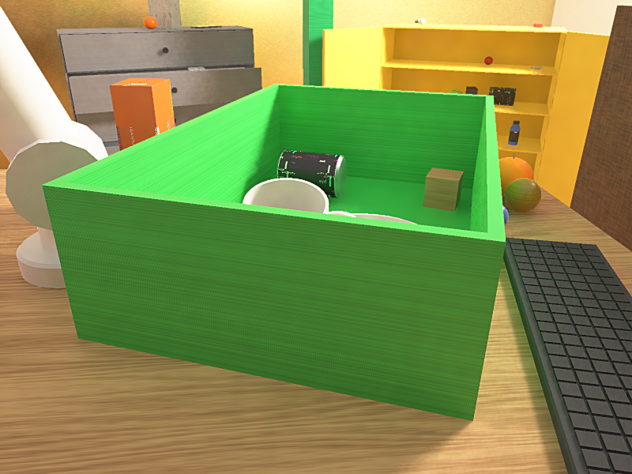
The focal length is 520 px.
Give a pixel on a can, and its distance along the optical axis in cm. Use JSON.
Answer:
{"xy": [314, 170], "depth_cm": 86.9}

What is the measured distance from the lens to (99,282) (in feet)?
1.63

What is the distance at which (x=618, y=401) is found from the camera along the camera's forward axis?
439mm

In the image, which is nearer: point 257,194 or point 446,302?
point 446,302

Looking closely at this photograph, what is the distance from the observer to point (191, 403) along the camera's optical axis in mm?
457

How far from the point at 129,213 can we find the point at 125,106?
41.1 centimetres

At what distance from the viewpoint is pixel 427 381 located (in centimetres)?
43.7

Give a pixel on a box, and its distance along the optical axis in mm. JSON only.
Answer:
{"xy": [141, 109], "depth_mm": 797}

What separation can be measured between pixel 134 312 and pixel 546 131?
7.399 feet

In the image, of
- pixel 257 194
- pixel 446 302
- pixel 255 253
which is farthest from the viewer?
pixel 257 194

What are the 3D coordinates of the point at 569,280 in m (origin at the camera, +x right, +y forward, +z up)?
(0.309, 0.627, -0.052)

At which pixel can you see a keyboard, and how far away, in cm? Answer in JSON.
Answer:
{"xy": [578, 347], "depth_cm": 50.5}

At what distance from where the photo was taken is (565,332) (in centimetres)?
52.7

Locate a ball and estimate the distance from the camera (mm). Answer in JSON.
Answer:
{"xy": [522, 195], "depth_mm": 825}

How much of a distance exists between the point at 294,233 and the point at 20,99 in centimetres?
36.2

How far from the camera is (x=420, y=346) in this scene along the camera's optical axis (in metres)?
0.42

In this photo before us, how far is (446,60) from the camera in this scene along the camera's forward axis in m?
2.59

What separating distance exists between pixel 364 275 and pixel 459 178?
19.32 inches

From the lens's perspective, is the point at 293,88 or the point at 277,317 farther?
the point at 293,88

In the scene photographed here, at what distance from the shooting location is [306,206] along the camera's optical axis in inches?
21.30

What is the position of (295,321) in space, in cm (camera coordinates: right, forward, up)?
(-1.8, 45.0, -7.3)
